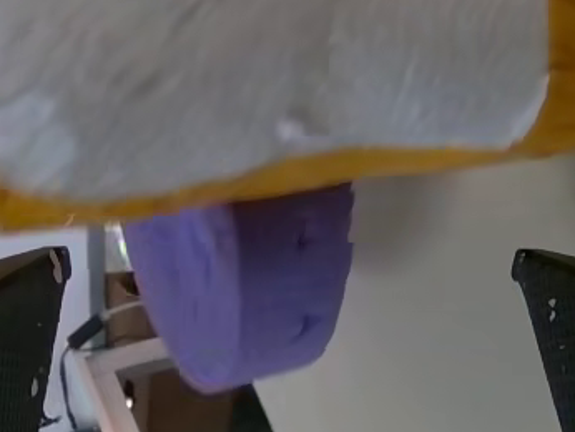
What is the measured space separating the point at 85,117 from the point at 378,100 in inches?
1.28

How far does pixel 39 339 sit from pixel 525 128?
7.1 centimetres

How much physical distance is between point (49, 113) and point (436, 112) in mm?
45

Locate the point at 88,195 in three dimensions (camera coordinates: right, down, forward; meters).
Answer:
(-0.021, -0.002, 0.069)

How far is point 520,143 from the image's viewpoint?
0.306 ft

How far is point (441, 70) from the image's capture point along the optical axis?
3.03 inches

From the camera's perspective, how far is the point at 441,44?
0.075 meters

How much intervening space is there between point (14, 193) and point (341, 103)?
0.037 m

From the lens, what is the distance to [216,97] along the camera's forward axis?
6.6 cm

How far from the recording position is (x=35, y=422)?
82 millimetres

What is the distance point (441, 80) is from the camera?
0.078 m

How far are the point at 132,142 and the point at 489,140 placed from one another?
0.049 meters

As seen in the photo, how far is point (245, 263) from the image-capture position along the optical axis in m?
0.126

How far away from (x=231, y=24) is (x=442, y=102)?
2.9cm

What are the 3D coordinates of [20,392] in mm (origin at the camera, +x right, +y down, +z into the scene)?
(-32, 22, 77)

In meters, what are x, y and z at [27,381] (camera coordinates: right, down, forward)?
(-0.033, 0.021, 0.080)

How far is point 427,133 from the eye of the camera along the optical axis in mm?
83

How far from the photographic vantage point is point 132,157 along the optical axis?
0.067 metres
